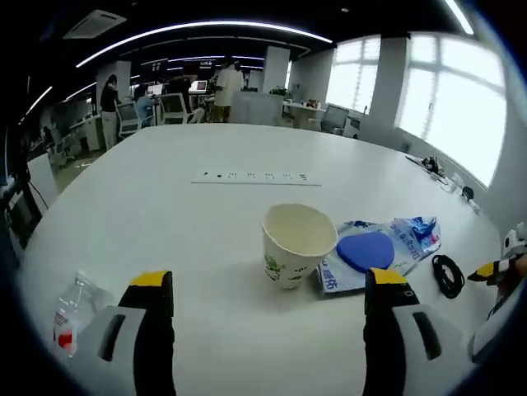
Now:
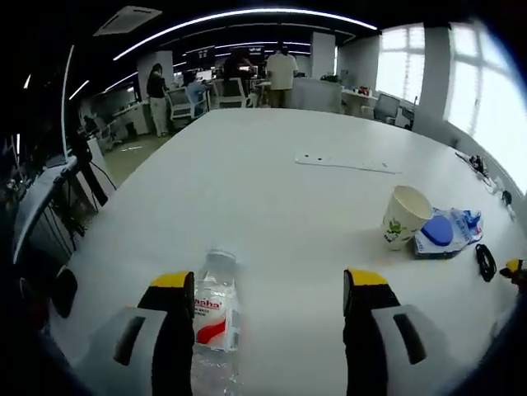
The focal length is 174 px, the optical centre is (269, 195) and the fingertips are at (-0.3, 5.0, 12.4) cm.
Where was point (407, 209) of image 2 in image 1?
[277, 242]
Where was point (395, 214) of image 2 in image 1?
[268, 249]
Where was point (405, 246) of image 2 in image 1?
[307, 283]
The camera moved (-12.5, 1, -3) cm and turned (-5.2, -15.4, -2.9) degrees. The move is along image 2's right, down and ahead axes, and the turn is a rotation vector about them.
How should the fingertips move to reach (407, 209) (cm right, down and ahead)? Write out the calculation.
Match in image 1: (277, 242)
Lens distortion: too large to triangulate
Depth ≈ 15.9 cm
Right of the camera ≈ 16.4 cm
Down from the camera ≈ 1.7 cm
From the fingertips = (right, down, depth) - fingertips = (16.4, 1.7, 15.9) - (-0.3, 5.0, 12.4) = (16.7, -3.3, 3.5) cm
Between the fingers? no
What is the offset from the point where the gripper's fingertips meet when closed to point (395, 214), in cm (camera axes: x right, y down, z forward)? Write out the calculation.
Match in image 1: (268, 249)
Lens distortion: too large to triangulate
Depth ≈ 18.0 cm
Right of the camera ≈ 16.2 cm
Down from the camera ≈ 2.4 cm
From the fingertips = (right, down, depth) - fingertips = (16.2, 2.4, 18.0) - (-0.3, 5.0, 12.4) = (16.5, -2.6, 5.6) cm
Between the fingers? no
